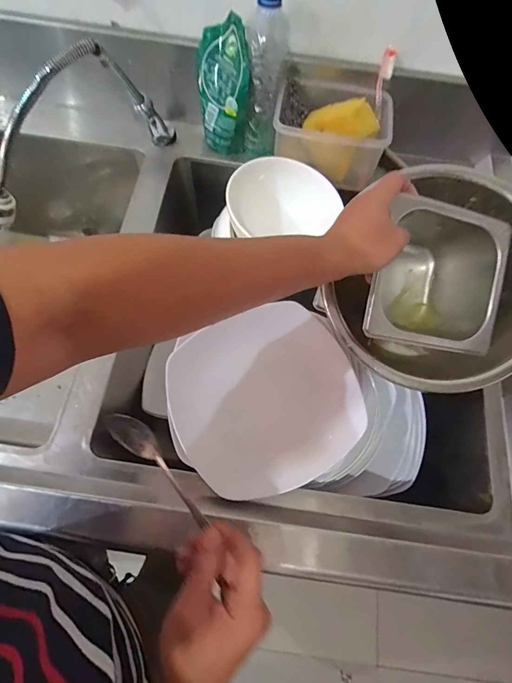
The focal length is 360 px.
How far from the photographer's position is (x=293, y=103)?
0.574 meters

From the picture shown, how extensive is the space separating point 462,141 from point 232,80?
50.5 centimetres

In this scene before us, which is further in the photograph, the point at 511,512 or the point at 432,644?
the point at 432,644

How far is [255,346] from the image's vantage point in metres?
0.507

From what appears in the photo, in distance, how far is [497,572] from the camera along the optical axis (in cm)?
39.4

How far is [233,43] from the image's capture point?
0.533 m

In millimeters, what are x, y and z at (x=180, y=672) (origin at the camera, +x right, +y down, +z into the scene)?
(-56, 246, 270)

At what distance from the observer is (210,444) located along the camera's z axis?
468 mm

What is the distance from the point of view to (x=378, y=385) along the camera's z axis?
0.514 meters

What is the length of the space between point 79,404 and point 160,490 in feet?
0.492

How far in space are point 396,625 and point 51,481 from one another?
1.487 meters

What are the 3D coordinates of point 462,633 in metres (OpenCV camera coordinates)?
(0.705, 1.000, 1.244)

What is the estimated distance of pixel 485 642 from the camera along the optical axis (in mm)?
1199

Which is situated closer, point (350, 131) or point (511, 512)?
point (511, 512)

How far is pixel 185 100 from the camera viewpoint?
737 mm

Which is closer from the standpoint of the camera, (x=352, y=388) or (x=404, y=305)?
(x=352, y=388)

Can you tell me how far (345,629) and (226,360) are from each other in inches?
46.32

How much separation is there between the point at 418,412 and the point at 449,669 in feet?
4.077

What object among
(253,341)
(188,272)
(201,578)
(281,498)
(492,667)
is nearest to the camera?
(188,272)

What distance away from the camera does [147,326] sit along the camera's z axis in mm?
282

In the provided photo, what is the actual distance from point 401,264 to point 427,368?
0.153 m

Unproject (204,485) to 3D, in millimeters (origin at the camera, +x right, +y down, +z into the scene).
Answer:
(-62, 172, 435)

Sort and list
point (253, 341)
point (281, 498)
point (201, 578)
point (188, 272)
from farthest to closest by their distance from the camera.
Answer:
1. point (253, 341)
2. point (281, 498)
3. point (201, 578)
4. point (188, 272)
